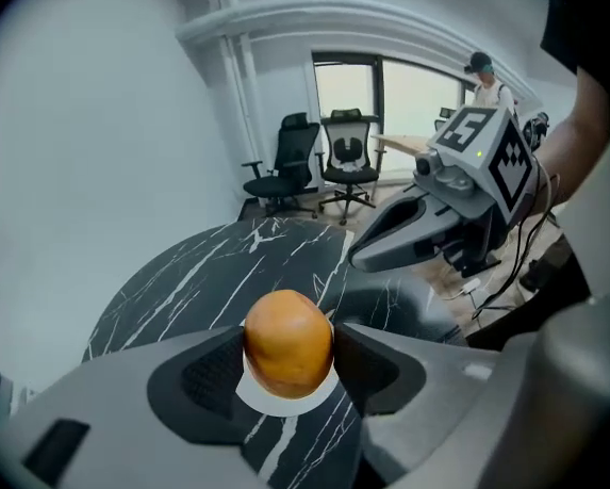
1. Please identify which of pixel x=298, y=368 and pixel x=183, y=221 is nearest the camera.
pixel x=298, y=368
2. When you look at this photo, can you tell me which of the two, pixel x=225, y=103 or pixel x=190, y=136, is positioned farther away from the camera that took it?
pixel x=225, y=103
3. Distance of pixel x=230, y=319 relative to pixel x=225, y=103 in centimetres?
204.5 cm
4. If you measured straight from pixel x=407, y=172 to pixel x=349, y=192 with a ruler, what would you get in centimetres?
138.1 cm
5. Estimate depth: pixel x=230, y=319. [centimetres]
23.5 cm
